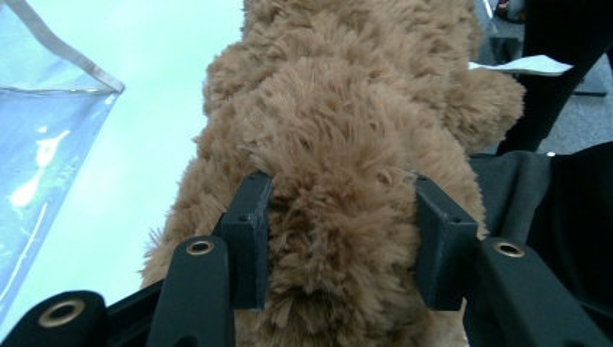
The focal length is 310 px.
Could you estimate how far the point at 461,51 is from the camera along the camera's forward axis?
0.165 meters

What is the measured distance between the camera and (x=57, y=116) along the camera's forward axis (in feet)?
0.892

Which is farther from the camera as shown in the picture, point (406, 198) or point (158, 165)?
point (158, 165)

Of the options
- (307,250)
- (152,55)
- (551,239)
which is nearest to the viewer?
(307,250)

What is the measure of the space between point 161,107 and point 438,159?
246 millimetres

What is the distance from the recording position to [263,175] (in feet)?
0.305

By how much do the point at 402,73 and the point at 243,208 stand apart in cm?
9.9

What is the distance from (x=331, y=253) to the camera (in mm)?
82

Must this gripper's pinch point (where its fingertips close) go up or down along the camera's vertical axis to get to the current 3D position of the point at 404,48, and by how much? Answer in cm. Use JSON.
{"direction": "up", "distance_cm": 6.5}

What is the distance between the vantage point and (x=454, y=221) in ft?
0.236

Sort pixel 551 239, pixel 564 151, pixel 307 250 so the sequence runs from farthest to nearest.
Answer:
pixel 564 151 > pixel 551 239 > pixel 307 250

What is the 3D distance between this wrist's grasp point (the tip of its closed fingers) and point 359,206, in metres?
0.028

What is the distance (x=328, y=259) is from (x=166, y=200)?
6.89 inches

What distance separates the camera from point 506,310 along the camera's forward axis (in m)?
0.053

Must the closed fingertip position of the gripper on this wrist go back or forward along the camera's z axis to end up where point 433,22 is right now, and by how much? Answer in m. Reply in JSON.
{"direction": "forward", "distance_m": 0.045}

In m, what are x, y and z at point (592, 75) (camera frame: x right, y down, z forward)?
(1.050, -0.360, 1.148)

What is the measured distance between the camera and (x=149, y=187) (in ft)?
0.750

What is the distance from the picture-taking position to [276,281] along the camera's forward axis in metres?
0.084

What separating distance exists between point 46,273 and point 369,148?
0.734 ft

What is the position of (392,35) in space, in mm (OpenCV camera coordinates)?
(40, -64, 144)

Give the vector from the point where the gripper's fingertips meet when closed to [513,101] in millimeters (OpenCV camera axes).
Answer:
(105, -47, 59)

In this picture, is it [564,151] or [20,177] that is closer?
[20,177]

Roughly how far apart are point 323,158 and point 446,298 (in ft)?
0.157

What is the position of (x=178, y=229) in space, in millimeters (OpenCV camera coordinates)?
(-40, 17, 98)

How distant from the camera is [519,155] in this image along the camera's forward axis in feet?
1.165

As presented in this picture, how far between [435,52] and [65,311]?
172 mm
